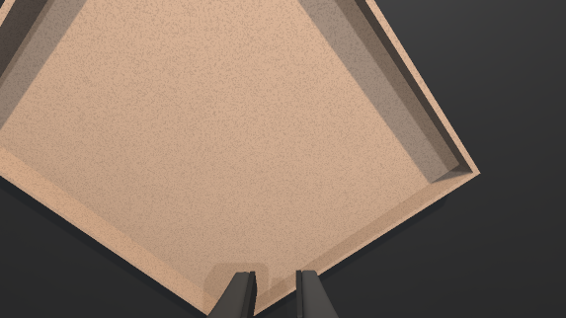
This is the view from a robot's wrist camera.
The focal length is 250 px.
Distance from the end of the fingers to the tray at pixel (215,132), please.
11.6 cm.
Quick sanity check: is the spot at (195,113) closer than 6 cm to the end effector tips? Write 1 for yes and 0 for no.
0
